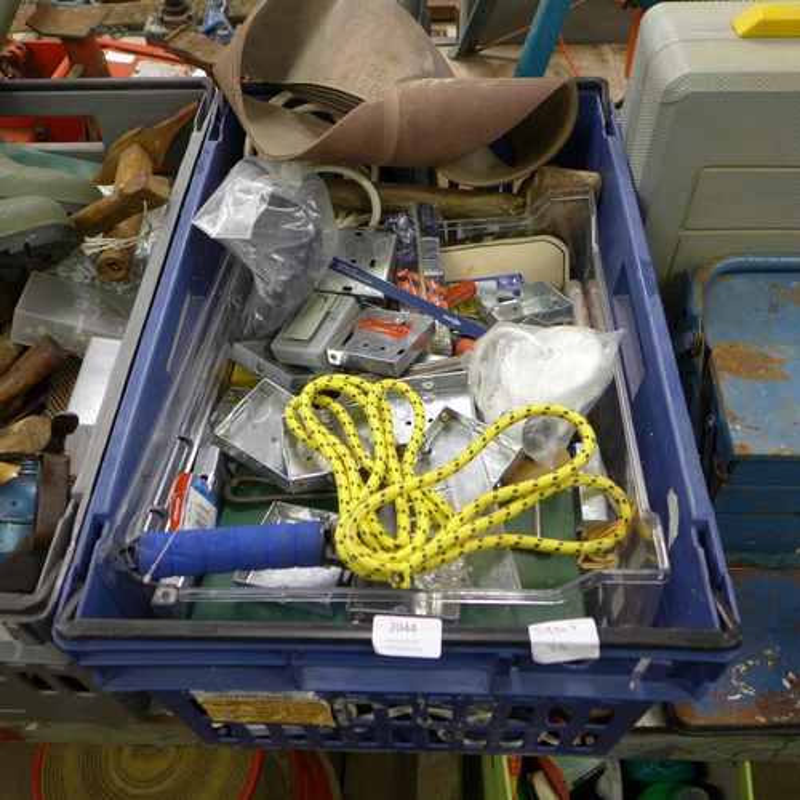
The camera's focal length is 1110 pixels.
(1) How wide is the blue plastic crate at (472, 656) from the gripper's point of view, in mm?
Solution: Probably around 403 millimetres.
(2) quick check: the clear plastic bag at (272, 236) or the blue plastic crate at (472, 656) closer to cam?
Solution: The blue plastic crate, I think.
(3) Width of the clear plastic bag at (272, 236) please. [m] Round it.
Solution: I'd estimate 0.13 metres.
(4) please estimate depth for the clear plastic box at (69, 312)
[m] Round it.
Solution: Estimated at 0.88 metres.
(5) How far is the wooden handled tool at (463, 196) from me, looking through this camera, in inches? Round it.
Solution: The depth is 37 inches.
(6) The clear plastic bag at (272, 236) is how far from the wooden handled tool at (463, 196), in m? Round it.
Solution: That's roughly 0.19 metres.
